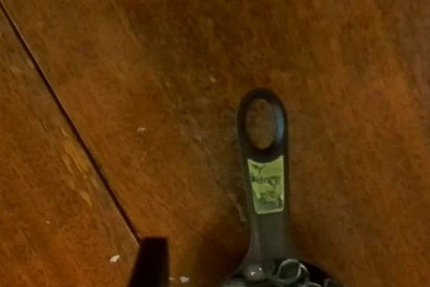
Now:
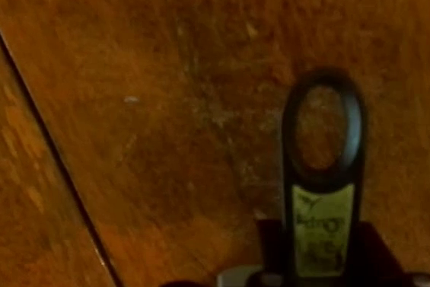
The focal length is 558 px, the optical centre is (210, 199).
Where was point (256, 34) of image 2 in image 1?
[215, 81]
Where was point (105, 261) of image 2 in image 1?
[134, 234]
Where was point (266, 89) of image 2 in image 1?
[226, 114]
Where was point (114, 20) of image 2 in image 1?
[126, 82]
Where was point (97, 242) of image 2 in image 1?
[128, 222]
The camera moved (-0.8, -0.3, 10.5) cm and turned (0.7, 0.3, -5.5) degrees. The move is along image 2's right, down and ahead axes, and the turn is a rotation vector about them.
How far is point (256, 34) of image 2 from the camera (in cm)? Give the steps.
Match in image 1: (215, 81)
Lens distortion: small
Corrected for the turn = (215, 81) rotated by (-0.7, -0.3, 5.5) degrees = (223, 89)
Disparity in y = 89 - 34 = 55 px
Pixels from centre = 89 - 199 = -110 px
Depth = (focal length * move down - pixels from centre * move ahead) / disparity = (558 * (-0.3) - (-110) * 10.5) / 55 = (-167.4 - (-1155)) / 55 = 987.6 / 55 = 18.0 cm
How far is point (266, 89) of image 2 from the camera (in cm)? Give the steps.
Match in image 1: (226, 114)
Lens distortion: small
Corrected for the turn = (226, 114) rotated by (-0.7, -0.3, 5.5) degrees = (231, 123)
Disparity in x = 231 - 266 = -35 px
Pixels from centre = 231 - 210 = 21 px
Depth = (focal length * move right - pixels from centre * move ahead) / disparity = (558 * (-0.8) - 21 * 10.5) / (-35) = (-446.4 - 220.5) / (-35) = -666.9 / (-35) = 19.1 cm
